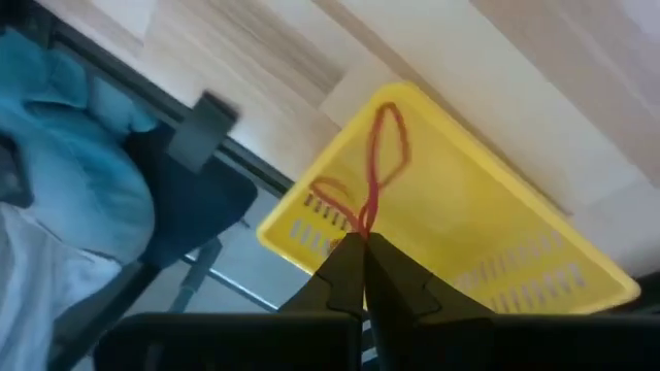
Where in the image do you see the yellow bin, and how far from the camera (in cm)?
(521, 232), 21.1 cm

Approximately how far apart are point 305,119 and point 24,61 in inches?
14.42

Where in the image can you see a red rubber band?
(373, 169)

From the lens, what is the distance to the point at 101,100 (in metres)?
0.45

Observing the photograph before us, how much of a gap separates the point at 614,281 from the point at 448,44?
137 mm

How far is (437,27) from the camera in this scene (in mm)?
155

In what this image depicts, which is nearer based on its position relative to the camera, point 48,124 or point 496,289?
point 496,289

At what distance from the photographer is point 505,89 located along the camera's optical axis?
165 mm

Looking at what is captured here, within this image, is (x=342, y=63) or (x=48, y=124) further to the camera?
(x=48, y=124)

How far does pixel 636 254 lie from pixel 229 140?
10.52 inches

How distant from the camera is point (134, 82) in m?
0.21

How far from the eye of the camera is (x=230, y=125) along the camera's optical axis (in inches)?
8.05

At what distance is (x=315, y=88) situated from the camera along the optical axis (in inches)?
7.30

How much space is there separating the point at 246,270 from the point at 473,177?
1.37 m

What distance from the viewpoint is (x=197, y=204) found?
65.7cm

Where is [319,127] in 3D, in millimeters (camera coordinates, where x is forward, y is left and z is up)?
(199, 8, 36)

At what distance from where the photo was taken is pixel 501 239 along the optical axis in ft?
0.72

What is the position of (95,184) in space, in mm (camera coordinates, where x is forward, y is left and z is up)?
(499, 356, 4)
